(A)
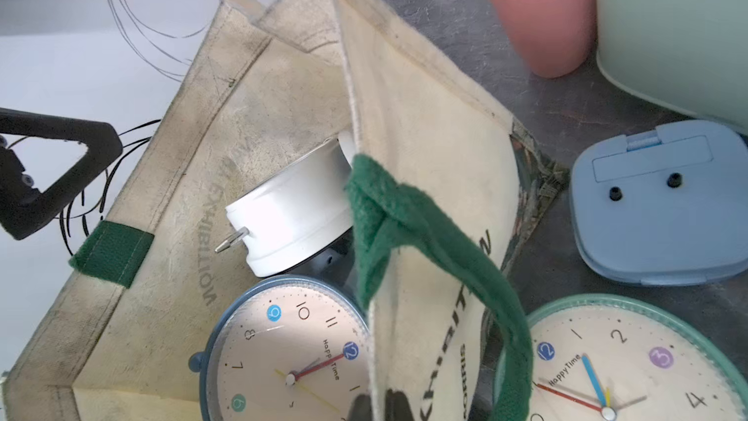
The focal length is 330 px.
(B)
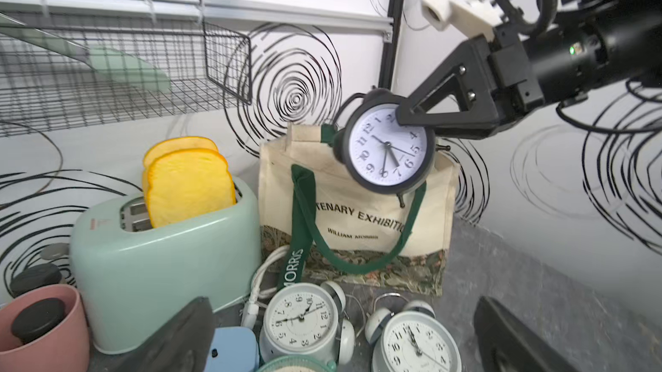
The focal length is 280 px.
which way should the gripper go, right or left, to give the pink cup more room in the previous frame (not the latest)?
left

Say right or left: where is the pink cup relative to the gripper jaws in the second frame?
left

